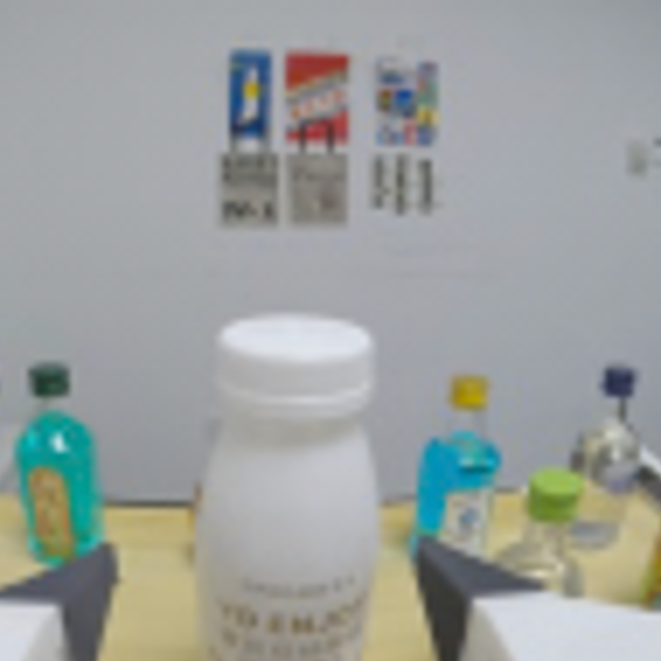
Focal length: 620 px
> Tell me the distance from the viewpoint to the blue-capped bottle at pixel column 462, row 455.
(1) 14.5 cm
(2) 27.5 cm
2
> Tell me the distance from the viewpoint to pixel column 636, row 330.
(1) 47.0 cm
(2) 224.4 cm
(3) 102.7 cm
2
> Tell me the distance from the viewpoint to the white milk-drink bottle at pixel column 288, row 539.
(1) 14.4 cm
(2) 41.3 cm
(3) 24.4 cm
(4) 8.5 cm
1
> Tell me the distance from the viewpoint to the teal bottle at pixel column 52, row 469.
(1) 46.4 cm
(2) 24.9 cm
2
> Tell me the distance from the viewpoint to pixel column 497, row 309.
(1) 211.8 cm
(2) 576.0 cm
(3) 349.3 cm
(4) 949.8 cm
1
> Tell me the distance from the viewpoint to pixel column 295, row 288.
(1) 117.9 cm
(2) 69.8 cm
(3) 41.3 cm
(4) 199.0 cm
4
